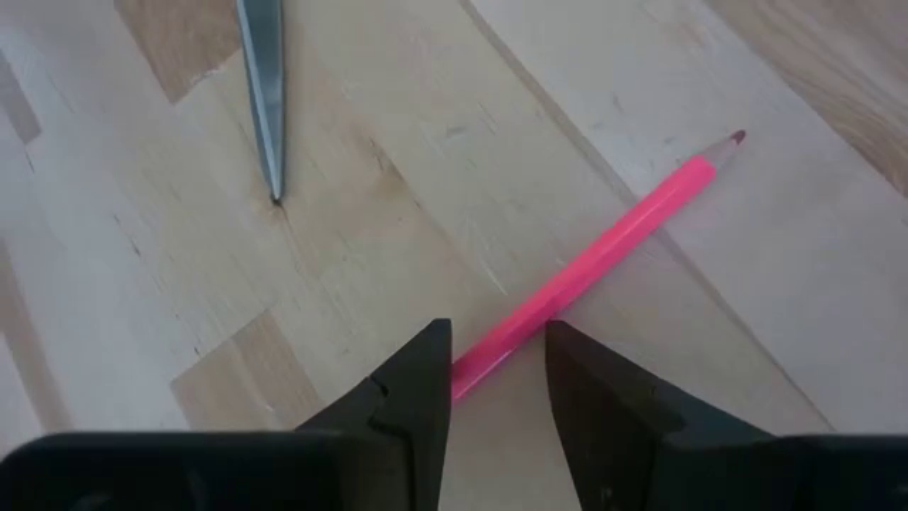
Query: Do you need to move left to be aligned with the pink pencil at (x=596, y=256)?
Result: no
Query: Camera-to-pink pencil at (x=596, y=256) range? Answer in centimeters. Roughly is fine.
Result: 11
Query: Using the camera on the wrist, should the hand be nudged up or down to point right at the pink pencil at (x=596, y=256)?
Result: up
